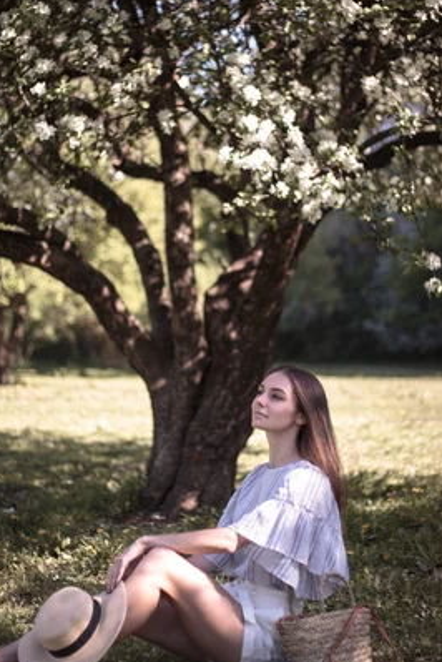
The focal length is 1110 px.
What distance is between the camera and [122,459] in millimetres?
14652

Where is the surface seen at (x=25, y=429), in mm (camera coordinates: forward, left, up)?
(17634, 3075, -1553)

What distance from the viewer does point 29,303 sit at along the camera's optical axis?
2941cm

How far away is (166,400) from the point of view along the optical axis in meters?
9.87

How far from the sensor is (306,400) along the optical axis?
5.19 m

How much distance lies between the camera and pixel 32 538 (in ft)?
28.6

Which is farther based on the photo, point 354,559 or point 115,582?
point 354,559

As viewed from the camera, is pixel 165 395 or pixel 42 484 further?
pixel 42 484

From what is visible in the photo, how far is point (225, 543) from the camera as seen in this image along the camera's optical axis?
4.90m

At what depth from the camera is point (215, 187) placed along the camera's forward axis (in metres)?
10.4

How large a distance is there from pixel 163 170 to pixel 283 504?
528 cm

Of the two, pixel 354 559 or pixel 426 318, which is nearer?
pixel 354 559

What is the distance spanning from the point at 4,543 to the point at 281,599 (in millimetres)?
3958

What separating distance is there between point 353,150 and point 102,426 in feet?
39.4

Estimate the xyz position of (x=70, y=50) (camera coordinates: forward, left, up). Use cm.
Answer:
(767, 105, 195)

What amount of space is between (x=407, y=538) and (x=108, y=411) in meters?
13.8

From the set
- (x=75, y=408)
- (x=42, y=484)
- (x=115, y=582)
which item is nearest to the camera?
(x=115, y=582)

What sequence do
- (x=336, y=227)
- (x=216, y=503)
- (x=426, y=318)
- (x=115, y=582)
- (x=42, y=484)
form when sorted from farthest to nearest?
(x=336, y=227)
(x=426, y=318)
(x=42, y=484)
(x=216, y=503)
(x=115, y=582)

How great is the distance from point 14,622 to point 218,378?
376 centimetres

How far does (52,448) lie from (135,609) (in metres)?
11.0

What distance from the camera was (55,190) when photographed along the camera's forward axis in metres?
9.78

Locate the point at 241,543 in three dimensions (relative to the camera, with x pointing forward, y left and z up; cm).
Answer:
(494, -9, -93)

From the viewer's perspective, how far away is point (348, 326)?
50.4 metres
